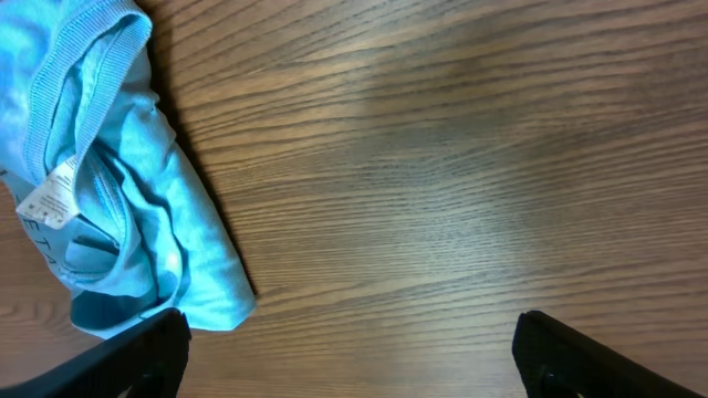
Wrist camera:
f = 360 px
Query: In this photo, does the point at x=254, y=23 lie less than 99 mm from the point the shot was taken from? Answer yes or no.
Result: no
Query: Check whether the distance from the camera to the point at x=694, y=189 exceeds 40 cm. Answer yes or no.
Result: no
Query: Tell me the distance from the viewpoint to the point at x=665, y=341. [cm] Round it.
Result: 23 cm
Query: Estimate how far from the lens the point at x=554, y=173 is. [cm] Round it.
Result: 20 cm
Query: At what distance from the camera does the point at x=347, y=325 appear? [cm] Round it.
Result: 30 cm
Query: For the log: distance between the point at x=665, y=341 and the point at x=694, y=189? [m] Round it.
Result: 0.11 m
